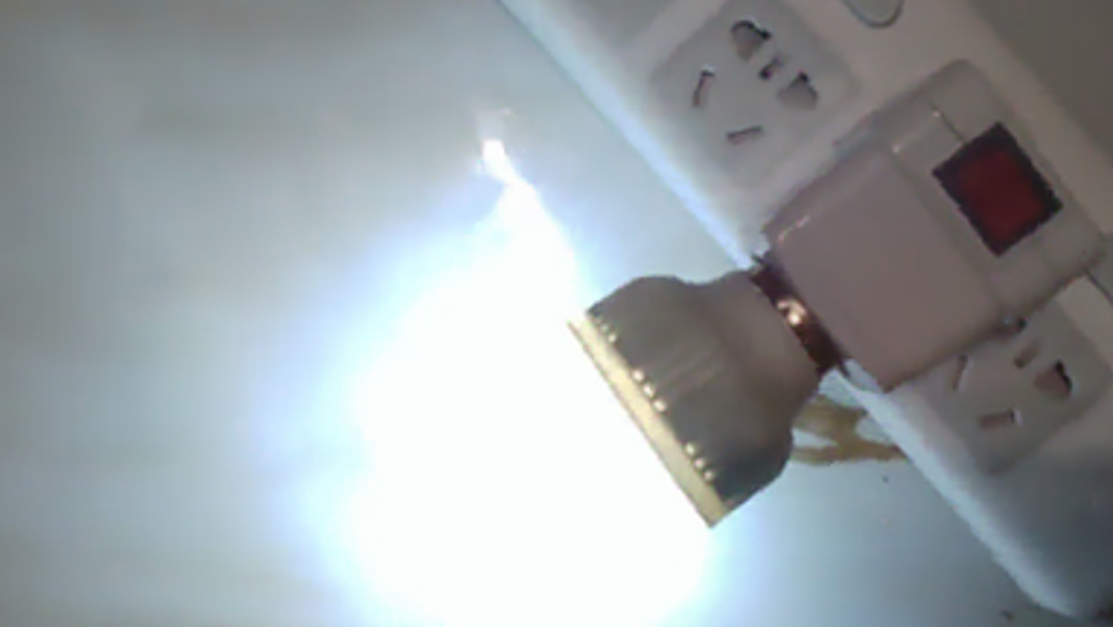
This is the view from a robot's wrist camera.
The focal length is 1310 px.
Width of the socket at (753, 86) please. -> 1.4 inches
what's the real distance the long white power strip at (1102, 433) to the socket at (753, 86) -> 4.2 inches
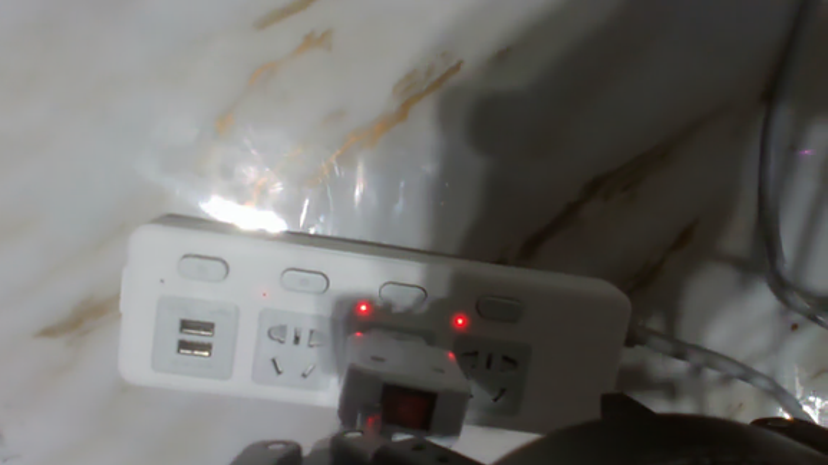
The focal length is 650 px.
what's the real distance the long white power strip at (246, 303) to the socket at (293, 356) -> 1.2 inches
